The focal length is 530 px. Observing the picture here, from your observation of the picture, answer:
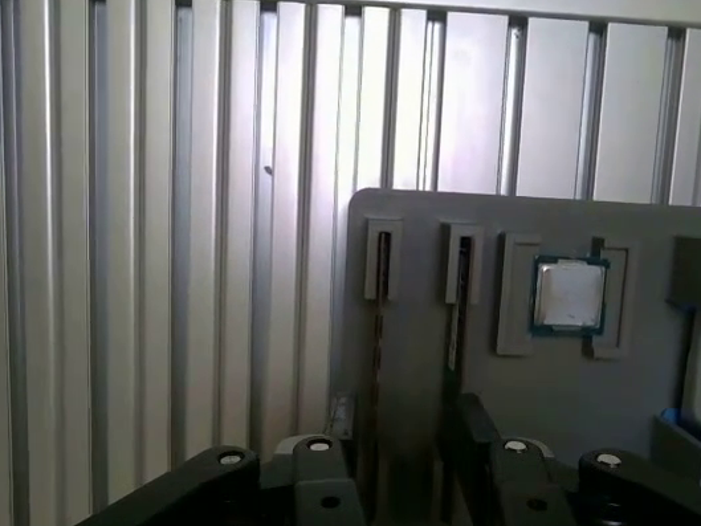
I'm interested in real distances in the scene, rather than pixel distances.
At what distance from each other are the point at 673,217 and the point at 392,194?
138mm

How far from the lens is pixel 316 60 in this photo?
0.823 ft

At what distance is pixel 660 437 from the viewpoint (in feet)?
0.837

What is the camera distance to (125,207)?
258 mm

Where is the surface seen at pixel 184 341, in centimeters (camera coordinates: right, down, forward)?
(-8.3, 3.9, 26.6)

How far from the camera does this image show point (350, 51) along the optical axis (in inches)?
9.88

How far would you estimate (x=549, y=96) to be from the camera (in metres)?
0.251

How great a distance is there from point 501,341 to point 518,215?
0.061m

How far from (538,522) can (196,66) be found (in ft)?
0.787

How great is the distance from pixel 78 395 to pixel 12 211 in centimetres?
9.7

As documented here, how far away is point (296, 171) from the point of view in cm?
25.6

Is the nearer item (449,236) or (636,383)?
(449,236)

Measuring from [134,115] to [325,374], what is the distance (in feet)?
0.514

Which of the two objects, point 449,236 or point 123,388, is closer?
point 449,236

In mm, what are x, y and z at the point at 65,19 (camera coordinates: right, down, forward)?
(-134, -115, 250)

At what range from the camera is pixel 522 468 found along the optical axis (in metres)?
0.103

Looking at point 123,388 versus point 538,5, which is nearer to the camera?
point 538,5

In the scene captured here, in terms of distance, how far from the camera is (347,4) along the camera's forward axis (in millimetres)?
249

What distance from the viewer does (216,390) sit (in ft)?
0.879

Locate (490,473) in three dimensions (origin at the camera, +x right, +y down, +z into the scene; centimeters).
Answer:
(2.9, 4.3, 10.6)

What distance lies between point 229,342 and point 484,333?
12.7 centimetres
